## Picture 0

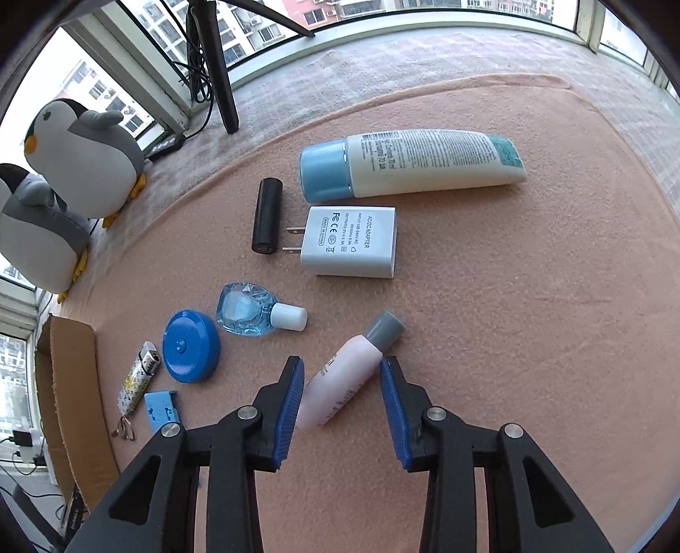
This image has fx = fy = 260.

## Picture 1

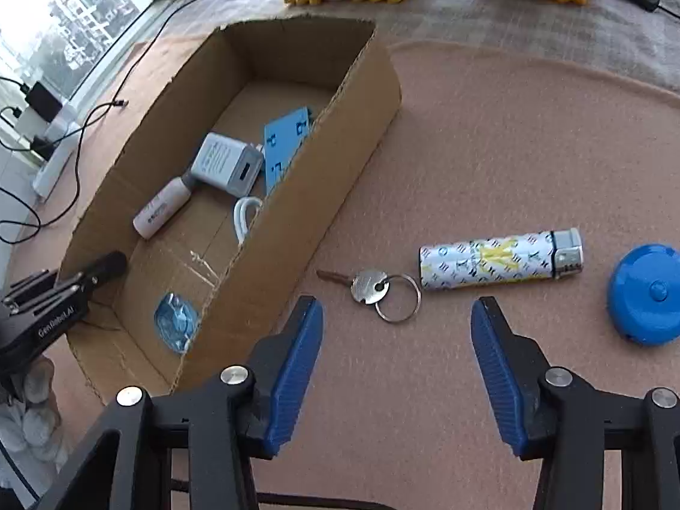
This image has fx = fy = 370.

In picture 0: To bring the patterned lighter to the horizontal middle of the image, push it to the right.
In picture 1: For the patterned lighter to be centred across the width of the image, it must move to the left.
